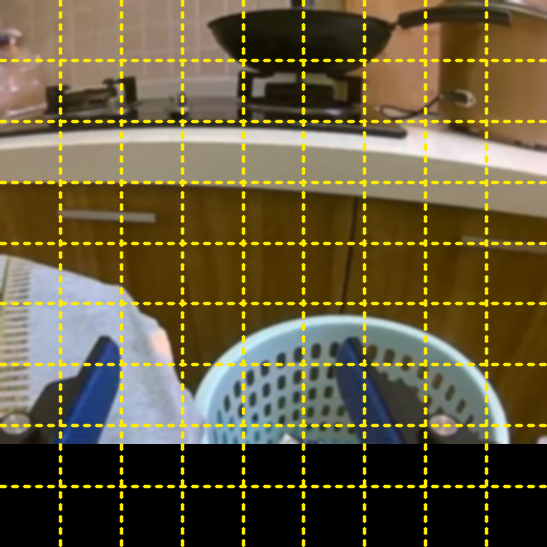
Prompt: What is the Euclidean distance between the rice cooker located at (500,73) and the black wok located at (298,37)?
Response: Around 31.5 centimeters.

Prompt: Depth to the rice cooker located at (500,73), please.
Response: Around 50.8 centimeters.

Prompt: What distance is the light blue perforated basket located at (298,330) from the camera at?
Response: Around 39.4 centimeters.

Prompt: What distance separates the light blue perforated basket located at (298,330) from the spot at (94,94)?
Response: Around 60.2 centimeters.

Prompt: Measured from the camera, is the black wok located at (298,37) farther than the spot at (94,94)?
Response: No.

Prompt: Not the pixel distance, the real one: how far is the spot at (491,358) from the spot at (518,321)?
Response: Around 6.9 centimeters.

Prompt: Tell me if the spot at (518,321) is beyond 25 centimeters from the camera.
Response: Yes.

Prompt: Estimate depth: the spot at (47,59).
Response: Around 95.6 centimeters.

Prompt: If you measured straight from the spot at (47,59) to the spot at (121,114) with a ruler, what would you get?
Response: Around 67.1 centimeters.

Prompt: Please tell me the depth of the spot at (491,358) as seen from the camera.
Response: Around 49.0 centimeters.

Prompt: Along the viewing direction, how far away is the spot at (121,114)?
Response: Around 54.7 centimeters.

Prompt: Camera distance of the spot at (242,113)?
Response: Around 57.8 centimeters.

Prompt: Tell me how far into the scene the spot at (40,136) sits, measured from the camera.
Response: Around 49.6 centimeters.

